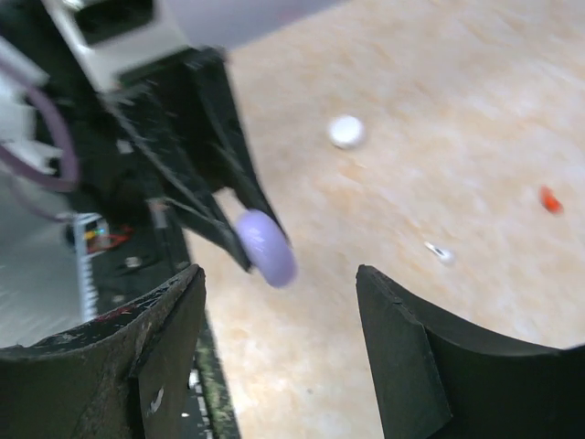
Question: Is the spot at x=183, y=235 less than 1100 millimetres away from where the picture was taken? Write 1 for yes and 0 for no.
Answer: 1

Question: is the camera less than 300 millimetres away from the spot at x=208, y=39
Write 1 for yes and 0 for no.
Answer: 0

Question: Depth-wise, the spot at x=332, y=48 or the spot at x=327, y=198: which comes first?
Answer: spot at x=327, y=198

Question: how far away is the spot at x=440, y=87 from the camera in this shot
[millimeters] Just the number.
Answer: 516

Question: What's the straight distance from the spot at x=332, y=48 over to the spot at x=415, y=380? [millimeters] Just the number.
Answer: 602

Question: Which is at less depth: the spot at x=526, y=63 or the spot at x=415, y=380?
Answer: spot at x=415, y=380

Question: Any idea how far the spot at x=440, y=87 is from the spot at x=327, y=198? [millimeters] Just the number.
Answer: 239

